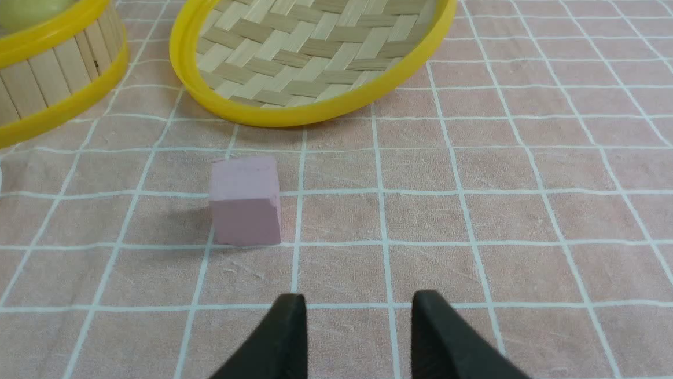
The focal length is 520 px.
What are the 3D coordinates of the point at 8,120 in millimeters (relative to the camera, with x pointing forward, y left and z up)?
(347, 216, 45)

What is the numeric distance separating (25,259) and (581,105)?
0.371 meters

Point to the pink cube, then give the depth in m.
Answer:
(244, 200), 0.263 m

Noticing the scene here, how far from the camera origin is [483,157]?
0.339 m

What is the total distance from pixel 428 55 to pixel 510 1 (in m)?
0.233

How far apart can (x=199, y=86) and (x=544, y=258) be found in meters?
0.260

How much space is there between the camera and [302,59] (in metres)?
0.405

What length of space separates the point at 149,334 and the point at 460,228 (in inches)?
6.70

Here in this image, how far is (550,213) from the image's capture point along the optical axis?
0.986ft

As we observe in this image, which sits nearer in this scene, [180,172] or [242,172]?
[242,172]

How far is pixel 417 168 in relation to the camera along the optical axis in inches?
13.01

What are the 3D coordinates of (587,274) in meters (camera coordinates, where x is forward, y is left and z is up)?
(0.268, -0.128, -0.043)

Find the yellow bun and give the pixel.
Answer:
(33,3)

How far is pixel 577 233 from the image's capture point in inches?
11.39

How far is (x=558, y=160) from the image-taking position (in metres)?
0.335

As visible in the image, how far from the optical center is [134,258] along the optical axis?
0.920 ft

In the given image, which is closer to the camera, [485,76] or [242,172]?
[242,172]

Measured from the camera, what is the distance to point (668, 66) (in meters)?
0.420

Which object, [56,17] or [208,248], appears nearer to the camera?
[208,248]
